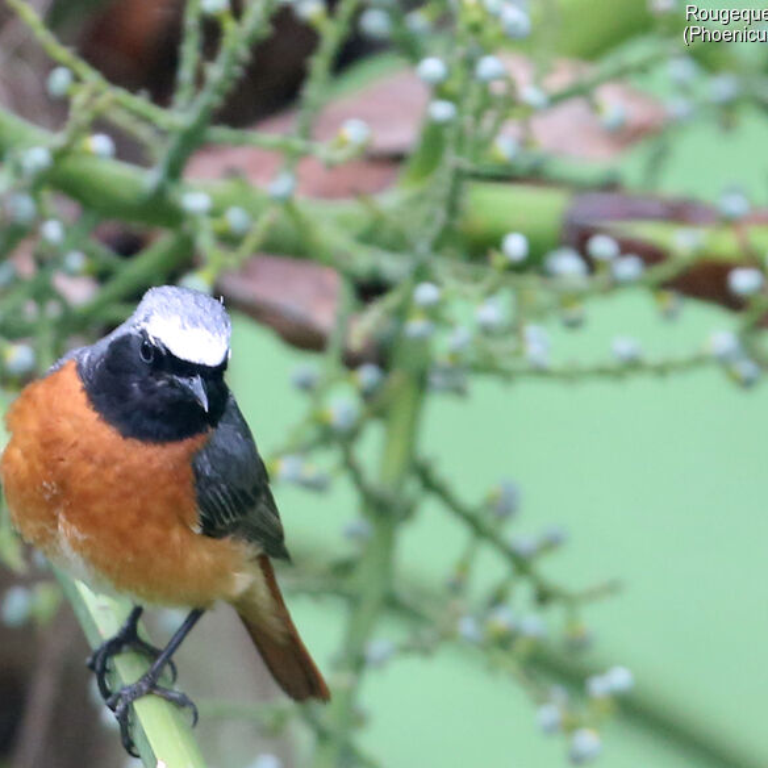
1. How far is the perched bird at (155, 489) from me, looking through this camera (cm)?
about 47.9 centimetres
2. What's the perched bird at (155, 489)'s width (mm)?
about 53 millimetres
